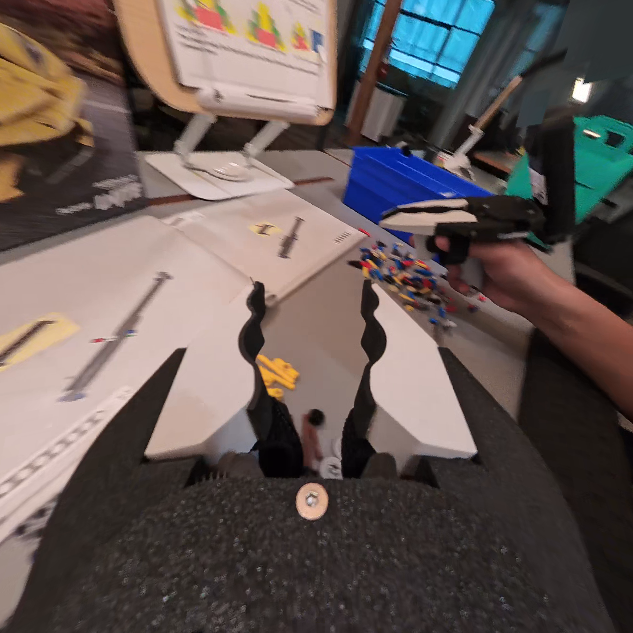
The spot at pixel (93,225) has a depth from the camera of 30 centimetres.
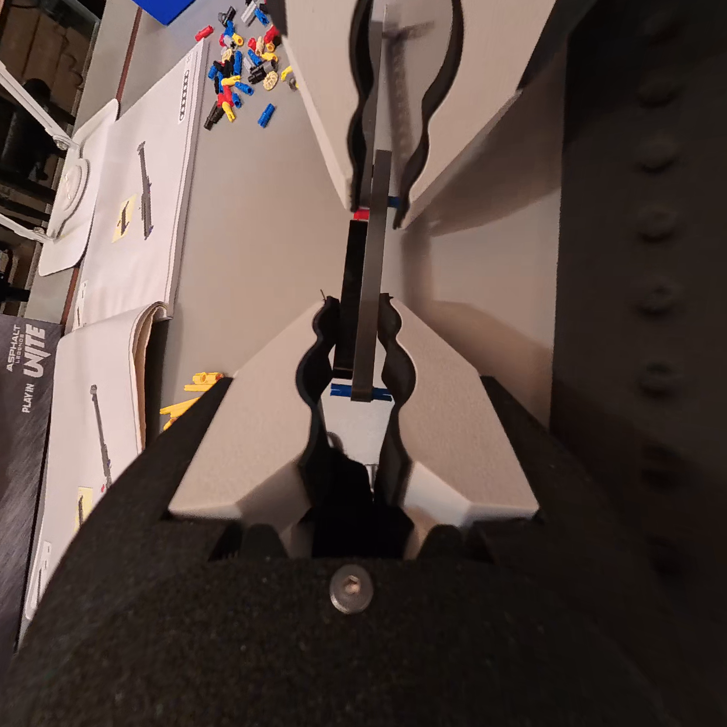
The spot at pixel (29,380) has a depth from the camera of 36 centimetres.
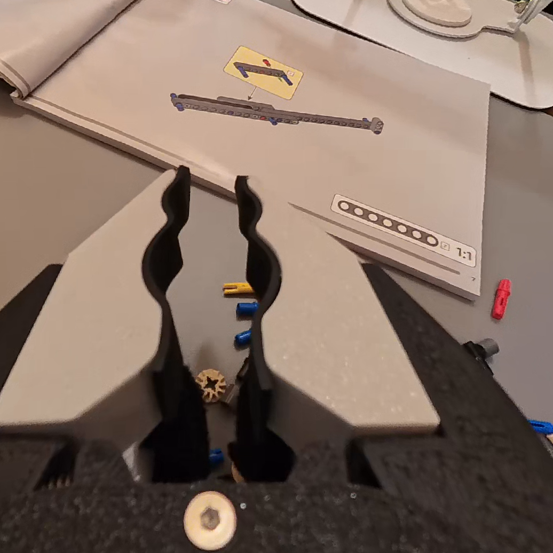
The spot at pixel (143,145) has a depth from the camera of 22 centimetres.
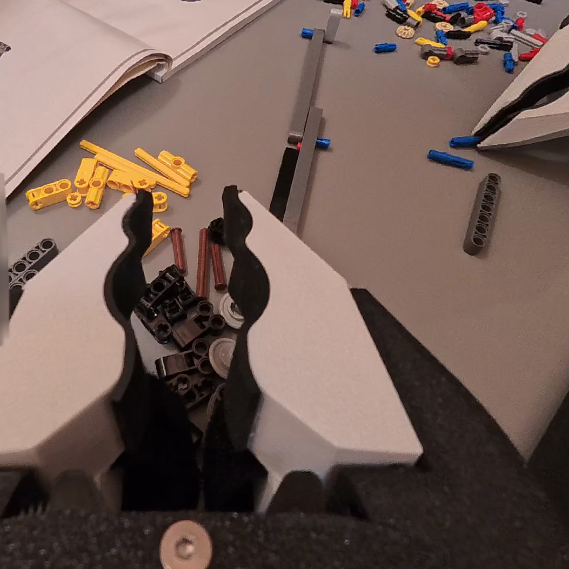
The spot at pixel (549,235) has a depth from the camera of 26 centimetres.
